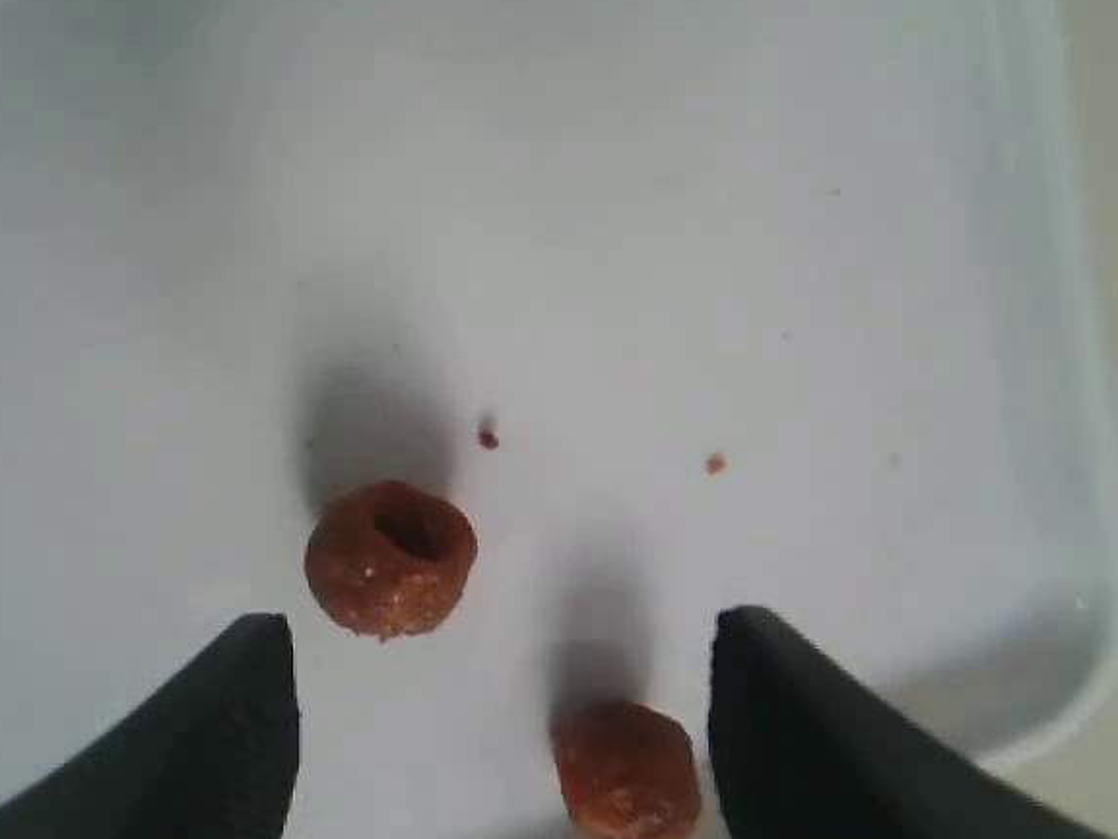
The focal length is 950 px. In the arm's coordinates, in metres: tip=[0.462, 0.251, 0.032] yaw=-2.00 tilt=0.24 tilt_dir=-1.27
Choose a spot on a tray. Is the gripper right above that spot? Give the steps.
Tray: pixel (224, 249)
Going straight down, the gripper lands at: (470, 596)
Gap right in the image ≈ -0.037 m
Gap up in the image ≈ 0.051 m
Image right, in the arm's axes = (cos(yaw), sin(yaw)) = (cos(-2.00), sin(-2.00)) = (-0.416, -0.909)
Image up, in the arm's axes = (-sin(yaw), cos(yaw)) = (0.909, -0.416)
Move = gap right × image right + gap up × image up = -0.037 × (-0.416, -0.909) + 0.051 × (0.909, -0.416) = (0.062, 0.012) m
New position = tip + move = (0.462, 0.251) + (0.062, 0.012) = (0.524, 0.263) m
Length of the move = √(0.062² + 0.012²) = 0.063 m
Lined up (within 0.02 m)? 0.063 ≥ 0.02, so no
